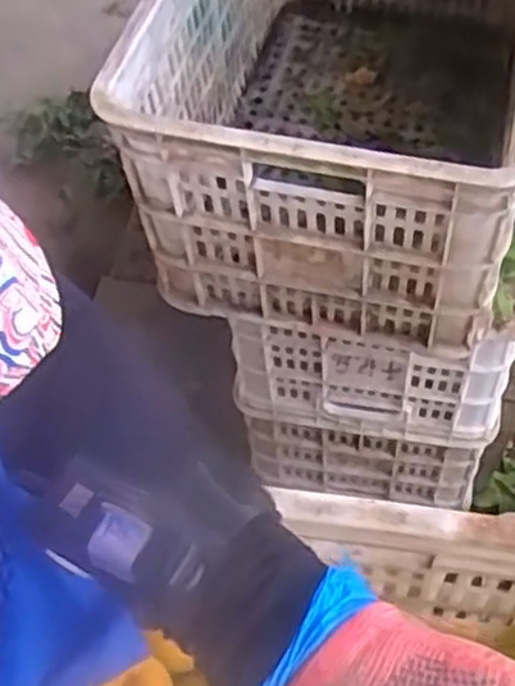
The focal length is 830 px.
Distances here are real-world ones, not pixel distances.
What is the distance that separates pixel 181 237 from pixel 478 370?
366 millimetres

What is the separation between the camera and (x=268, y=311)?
2.760ft

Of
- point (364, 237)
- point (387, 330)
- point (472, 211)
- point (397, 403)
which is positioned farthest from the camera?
point (397, 403)

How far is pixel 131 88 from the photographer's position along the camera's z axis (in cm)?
69.2

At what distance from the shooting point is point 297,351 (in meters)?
0.960

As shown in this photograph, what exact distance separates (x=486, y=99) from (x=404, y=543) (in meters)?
0.691

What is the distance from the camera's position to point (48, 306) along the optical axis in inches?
14.17

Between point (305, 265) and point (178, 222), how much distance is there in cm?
11.9

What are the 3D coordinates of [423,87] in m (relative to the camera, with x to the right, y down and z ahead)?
(0.212, -0.327, 1.033)

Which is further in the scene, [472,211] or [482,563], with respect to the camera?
[472,211]

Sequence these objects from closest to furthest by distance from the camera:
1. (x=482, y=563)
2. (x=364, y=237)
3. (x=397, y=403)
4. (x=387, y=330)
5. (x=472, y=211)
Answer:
(x=482, y=563)
(x=472, y=211)
(x=364, y=237)
(x=387, y=330)
(x=397, y=403)

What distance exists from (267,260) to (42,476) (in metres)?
0.463

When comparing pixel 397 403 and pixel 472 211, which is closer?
pixel 472 211

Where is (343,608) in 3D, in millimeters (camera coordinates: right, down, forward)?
(33, 98, 313)

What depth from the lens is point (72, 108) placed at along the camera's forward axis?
1996 millimetres

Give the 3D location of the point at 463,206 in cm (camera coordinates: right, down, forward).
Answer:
(15.8, -10.5, 62.1)

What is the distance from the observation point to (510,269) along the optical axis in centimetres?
84.5

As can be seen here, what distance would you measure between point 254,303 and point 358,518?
0.414 m

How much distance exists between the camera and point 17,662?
32.7cm

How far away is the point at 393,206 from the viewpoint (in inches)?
25.72

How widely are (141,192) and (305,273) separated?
16.1 centimetres

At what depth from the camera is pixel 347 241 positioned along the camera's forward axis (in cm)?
70.1

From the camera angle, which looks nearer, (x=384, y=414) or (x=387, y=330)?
(x=387, y=330)
